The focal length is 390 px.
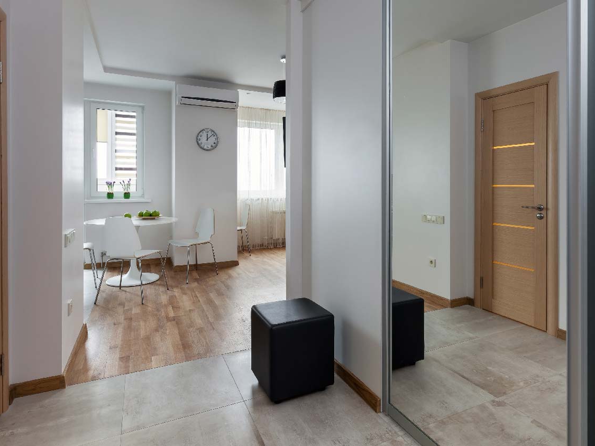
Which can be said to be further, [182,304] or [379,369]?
[182,304]

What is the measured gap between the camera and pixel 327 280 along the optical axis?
8.49ft

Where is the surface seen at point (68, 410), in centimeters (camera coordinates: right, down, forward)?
(-120, 99, 210)

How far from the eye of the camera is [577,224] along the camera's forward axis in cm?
110

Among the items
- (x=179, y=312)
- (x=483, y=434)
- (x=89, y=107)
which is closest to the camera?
(x=483, y=434)

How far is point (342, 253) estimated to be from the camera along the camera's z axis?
94.3 inches

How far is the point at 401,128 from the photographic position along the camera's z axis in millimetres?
1918

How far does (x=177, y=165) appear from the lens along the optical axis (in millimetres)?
5605

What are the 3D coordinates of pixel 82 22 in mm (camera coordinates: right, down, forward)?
(-1614, -1508, 3007)

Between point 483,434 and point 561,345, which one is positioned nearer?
point 561,345

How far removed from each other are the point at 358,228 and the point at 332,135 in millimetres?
653

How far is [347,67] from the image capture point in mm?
2294

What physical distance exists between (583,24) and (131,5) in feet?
11.3

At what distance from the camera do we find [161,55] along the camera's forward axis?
4640 mm

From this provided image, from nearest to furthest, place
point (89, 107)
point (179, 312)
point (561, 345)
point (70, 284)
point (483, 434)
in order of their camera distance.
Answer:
point (561, 345), point (483, 434), point (70, 284), point (179, 312), point (89, 107)

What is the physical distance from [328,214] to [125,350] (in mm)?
1778

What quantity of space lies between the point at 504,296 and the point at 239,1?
10.2 feet

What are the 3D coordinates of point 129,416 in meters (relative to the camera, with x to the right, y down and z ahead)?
(-0.86, 0.99, 2.05)

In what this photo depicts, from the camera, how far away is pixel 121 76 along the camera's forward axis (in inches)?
210

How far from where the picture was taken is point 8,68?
83.5 inches

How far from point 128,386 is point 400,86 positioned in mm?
2270

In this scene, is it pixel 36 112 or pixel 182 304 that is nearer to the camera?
pixel 36 112

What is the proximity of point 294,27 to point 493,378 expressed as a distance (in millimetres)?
2526
